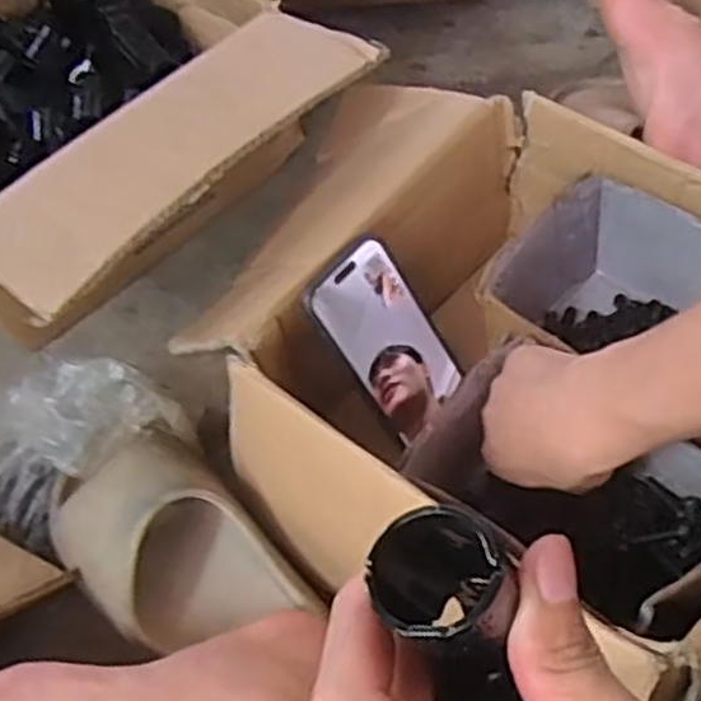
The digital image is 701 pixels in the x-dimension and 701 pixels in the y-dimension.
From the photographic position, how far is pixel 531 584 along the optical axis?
0.201 m

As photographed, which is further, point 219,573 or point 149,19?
point 149,19

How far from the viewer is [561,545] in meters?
0.205

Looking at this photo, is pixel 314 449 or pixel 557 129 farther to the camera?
pixel 557 129

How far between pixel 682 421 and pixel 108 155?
0.435 m

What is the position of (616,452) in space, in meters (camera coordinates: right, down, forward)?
(0.133, 0.051, 0.432)

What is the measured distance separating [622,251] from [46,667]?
18.62 inches

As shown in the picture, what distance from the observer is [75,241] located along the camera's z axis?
60.6cm

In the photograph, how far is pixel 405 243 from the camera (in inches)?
25.52

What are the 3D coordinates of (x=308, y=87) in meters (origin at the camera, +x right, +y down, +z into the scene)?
(-0.026, -0.179, 0.651)

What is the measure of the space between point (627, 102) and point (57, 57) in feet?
1.615

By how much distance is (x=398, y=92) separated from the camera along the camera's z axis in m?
0.694

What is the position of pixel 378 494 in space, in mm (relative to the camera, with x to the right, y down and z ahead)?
(16, 80, 490)

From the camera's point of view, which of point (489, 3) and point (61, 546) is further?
point (489, 3)

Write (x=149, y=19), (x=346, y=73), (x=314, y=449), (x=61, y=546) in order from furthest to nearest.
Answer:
1. (x=149, y=19)
2. (x=346, y=73)
3. (x=61, y=546)
4. (x=314, y=449)

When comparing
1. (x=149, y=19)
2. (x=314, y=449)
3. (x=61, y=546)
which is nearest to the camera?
(x=314, y=449)

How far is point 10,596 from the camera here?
54.0cm

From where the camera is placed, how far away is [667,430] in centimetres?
40.7

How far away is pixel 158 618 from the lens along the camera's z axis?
0.542 metres

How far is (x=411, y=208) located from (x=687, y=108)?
0.224 meters

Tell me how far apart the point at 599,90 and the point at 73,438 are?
51.8cm

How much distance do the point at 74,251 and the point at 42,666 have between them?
0.847 ft

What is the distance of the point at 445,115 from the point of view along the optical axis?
2.140ft
